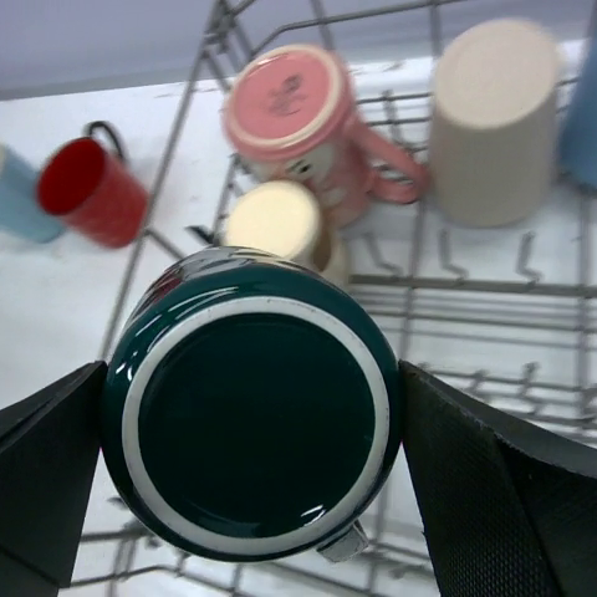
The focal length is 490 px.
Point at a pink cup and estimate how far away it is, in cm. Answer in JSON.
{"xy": [295, 124], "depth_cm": 29.8}
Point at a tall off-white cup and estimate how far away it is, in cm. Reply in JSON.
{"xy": [496, 75], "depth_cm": 24.6}
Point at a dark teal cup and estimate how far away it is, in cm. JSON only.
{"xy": [253, 409], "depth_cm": 12.3}
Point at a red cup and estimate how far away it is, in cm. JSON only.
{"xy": [85, 168], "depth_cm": 51.3}
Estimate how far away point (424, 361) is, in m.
0.37
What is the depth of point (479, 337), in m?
0.36
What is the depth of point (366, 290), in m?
0.41
